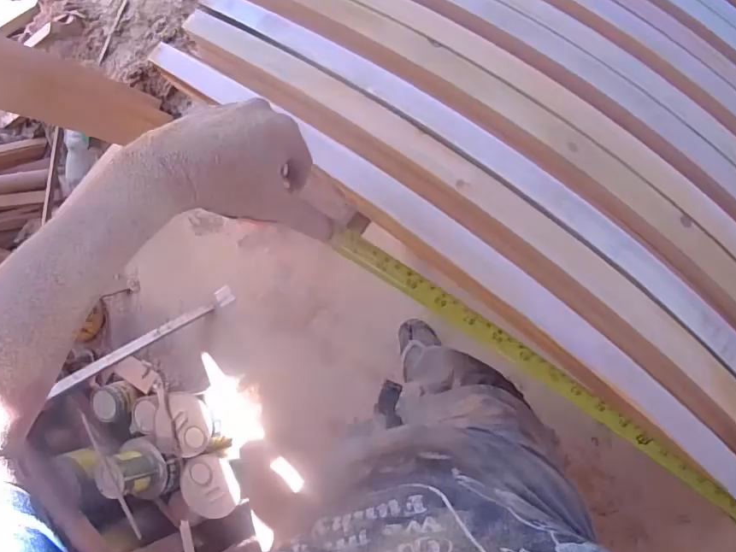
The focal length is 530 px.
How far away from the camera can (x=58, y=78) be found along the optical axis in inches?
51.80

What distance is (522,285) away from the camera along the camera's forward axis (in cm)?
46.7

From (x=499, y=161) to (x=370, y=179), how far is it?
5.14 inches

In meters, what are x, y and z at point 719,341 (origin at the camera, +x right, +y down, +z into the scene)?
(0.355, 0.060, 0.437)

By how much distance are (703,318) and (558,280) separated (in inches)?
6.48

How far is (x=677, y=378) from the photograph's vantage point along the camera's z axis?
1.410 ft

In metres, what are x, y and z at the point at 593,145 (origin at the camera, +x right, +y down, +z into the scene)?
(0.229, -0.131, 0.486)

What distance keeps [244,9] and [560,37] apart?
367 millimetres

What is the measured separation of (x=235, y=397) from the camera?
1.42 meters

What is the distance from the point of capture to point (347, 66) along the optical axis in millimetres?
532

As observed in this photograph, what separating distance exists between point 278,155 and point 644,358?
371 mm

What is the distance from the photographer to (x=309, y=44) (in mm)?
539

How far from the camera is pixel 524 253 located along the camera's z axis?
0.48 m

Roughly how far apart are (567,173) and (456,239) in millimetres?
133

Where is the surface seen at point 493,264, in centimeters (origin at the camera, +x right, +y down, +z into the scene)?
(11.6, -1.1, 47.7)

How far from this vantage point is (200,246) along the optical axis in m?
1.50

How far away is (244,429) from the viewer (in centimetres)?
138.7
